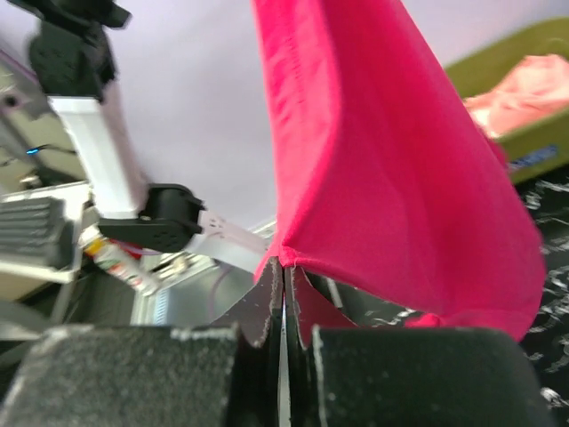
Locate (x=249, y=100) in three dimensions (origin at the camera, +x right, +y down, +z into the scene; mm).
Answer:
(-82, -247, 738)

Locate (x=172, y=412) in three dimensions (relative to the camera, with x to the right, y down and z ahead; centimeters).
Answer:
(-1.0, 1.7, 2.9)

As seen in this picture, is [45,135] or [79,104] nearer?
[79,104]

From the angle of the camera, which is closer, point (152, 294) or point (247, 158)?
point (247, 158)

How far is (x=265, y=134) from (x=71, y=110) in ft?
1.563

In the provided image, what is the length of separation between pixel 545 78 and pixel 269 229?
2.280ft

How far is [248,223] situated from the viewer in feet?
3.216

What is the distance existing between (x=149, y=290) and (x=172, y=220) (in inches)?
24.57

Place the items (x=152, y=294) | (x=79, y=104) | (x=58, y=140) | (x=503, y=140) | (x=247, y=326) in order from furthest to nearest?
(x=152, y=294)
(x=58, y=140)
(x=503, y=140)
(x=79, y=104)
(x=247, y=326)

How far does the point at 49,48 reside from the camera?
32.0 centimetres

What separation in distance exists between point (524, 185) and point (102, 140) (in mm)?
739

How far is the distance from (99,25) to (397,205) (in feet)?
1.067

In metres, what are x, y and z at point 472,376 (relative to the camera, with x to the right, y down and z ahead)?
(0.017, 0.014, 0.031)

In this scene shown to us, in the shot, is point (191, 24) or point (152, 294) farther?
point (152, 294)

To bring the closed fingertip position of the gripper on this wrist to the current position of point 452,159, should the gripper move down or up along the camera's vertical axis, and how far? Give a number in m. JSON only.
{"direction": "up", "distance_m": 0.055}

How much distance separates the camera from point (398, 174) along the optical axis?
21.6 cm

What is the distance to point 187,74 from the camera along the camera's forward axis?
0.683 meters

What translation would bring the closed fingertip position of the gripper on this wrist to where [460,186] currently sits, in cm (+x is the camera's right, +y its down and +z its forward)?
(10.9, -3.9, 6.7)

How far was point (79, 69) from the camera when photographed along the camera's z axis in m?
0.333

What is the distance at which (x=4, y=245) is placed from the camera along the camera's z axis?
67.9 cm

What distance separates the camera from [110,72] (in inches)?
14.18

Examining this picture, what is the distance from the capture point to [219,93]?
718 millimetres

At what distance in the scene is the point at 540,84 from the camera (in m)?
0.668

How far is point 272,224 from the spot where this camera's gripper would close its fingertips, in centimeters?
82.2

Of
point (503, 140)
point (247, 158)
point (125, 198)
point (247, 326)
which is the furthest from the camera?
point (247, 158)

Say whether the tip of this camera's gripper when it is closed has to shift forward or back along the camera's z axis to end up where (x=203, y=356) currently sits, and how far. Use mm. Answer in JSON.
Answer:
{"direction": "back", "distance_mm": 117}

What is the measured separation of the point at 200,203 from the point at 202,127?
0.925 feet
